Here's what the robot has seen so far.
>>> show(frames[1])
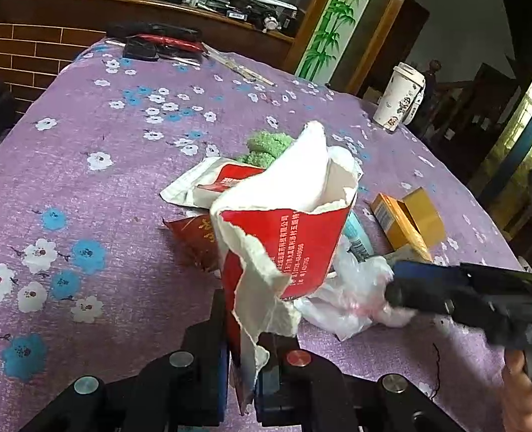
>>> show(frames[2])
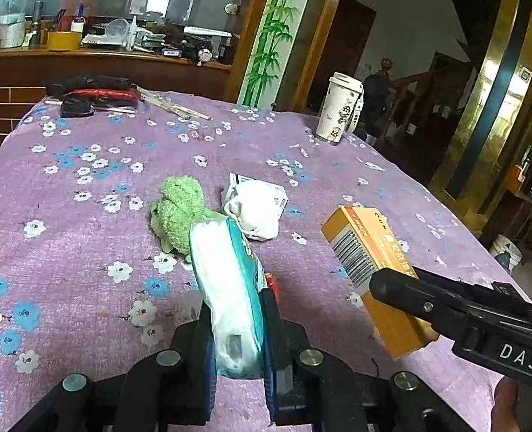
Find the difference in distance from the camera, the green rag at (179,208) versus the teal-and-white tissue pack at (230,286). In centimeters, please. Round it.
approximately 16 centimeters
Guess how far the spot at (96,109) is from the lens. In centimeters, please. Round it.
approximately 52 centimeters
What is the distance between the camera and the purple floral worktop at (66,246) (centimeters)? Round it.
approximately 24 centimeters
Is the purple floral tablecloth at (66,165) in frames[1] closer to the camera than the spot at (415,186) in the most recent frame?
yep
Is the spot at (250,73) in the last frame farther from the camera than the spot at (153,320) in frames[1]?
yep
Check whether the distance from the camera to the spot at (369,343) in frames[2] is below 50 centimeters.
yep
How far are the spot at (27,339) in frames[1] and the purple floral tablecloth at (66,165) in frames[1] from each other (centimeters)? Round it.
approximately 16 centimeters
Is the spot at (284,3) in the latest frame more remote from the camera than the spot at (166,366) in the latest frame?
yep
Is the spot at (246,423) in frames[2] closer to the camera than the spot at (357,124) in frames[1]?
yep
